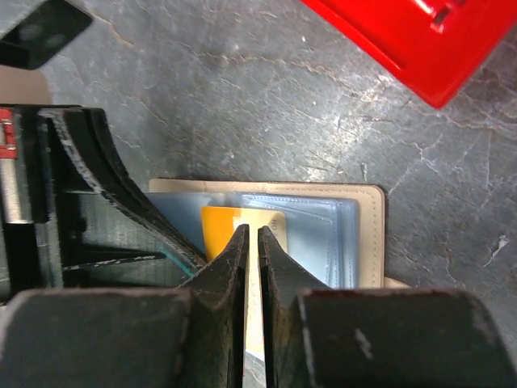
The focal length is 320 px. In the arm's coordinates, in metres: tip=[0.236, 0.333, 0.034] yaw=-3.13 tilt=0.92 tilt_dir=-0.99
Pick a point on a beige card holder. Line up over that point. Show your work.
Beige card holder: at (368, 197)
Going straight down, the gripper lands at: (271, 225)
Error right in the image ≈ 0.047 m
Error up in the image ≈ 0.017 m
Image right, in the arm's axes = (cos(yaw), sin(yaw)) = (cos(-3.13), sin(-3.13)) = (-1.000, -0.012)
Image up, in the arm's axes = (-sin(yaw), cos(yaw)) = (0.012, -1.000)
Move = error right · image right + error up · image up = 0.047 · (-1.000, -0.012) + 0.017 · (0.012, -1.000) = (-0.047, -0.018) m
New position = tip + move = (0.236, 0.333) + (-0.047, -0.018) = (0.189, 0.315) m
Length of the move = √((-0.047)² + (-0.018)²) = 0.050 m
Lined up to begin with (within 0.02 m)? 0.050 ≥ 0.02, so no
